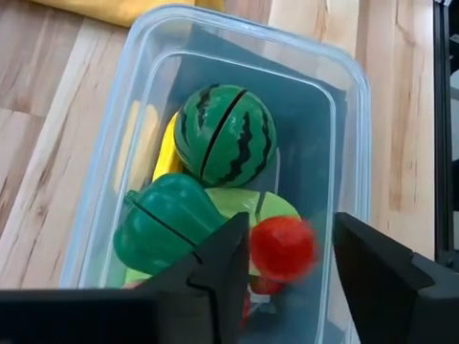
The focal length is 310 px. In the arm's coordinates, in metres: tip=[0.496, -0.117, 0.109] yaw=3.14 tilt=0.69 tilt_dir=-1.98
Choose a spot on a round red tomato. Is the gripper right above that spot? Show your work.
Round red tomato: at (283, 249)
Spot straight below the gripper: (272, 235)
Gap right in the image ≈ 0.006 m
Gap up in the image ≈ -0.006 m
Image right, in the arm's axes = (cos(yaw), sin(yaw)) = (cos(3.14), sin(3.14)) = (-1.000, 0.002)
Image up, in the arm's axes = (-sin(yaw), cos(yaw)) = (-0.002, -1.000)
Move = gap right × image right + gap up × image up = 0.006 × (-1.000, 0.002) + (-0.006) × (-0.002, -1.000) = (-0.006, 0.006) m
Goal = tip + move = (0.496, -0.117) + (-0.006, 0.006) = (0.490, -0.111) m
Length of the move = √((-0.006)² + 0.006²) = 0.008 m
Lined up (within 0.02 m)? 0.008 < 0.02, so yes
